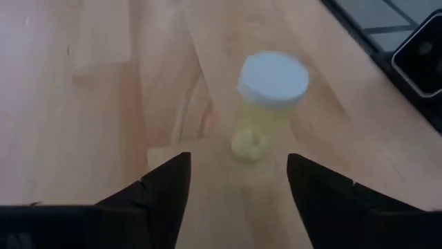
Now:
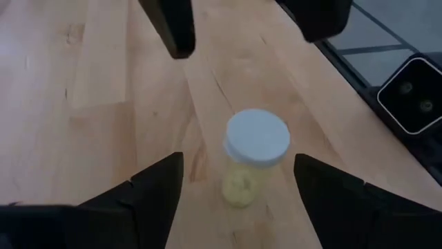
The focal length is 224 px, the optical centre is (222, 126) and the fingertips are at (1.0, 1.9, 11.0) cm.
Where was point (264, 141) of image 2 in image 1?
[282, 82]
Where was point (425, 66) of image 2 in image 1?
out of view
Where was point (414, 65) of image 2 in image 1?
[435, 23]
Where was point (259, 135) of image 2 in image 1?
[276, 76]
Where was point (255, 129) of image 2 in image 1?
[272, 71]
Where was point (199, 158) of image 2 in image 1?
[207, 116]
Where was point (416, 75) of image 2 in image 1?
[436, 33]
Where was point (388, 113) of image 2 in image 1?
[403, 77]
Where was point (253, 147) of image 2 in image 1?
[270, 87]
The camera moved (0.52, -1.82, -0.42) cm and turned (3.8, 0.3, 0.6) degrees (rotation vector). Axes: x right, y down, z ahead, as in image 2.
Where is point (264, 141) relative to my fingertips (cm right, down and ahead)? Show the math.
In image 1: (282, 82)
Lens distortion: small
Without the rotation = (282, 82) rotated by (-3.8, -0.3, -0.6) degrees = (280, 97)
Disparity in y = 97 - 141 = -44 px
Pixels from centre = 97 - 126 = -29 px
Depth = (focal length * move down - pixels from centre * move ahead) / disparity = (224 * (-1.82) - (-29) * (-0.42)) / (-44) = (-407.68 - 12.18) / (-44) = -419.86 / (-44) = 9.5 cm
Right of the camera = (x - centre x) * depth / focal length = (264 - 222) * 9.5 / 224 = 1.8 cm
Down from the camera = (y - centre y) * depth / focal length = (141 - 126) * 9.5 / 224 = 0.6 cm
Offset = (right, down, depth) - fingertips = (1.8, 0.6, 9.5) - (1.0, 1.9, 11.0) = (0.8, -1.3, -1.5) cm
If I closed now, would that point be between the fingertips? maybe
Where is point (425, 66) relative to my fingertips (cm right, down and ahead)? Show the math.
In image 1: out of view, so can't triangulate
Estimated depth: about 16.1 cm
Right of the camera: about 14.8 cm
Down from the camera: about -4.4 cm
Offset = (right, down, depth) - fingertips = (14.8, -4.4, 16.1) - (1.0, 1.9, 11.0) = (13.8, -6.3, 5.1) cm
If I closed now, would that point be between the fingertips? no
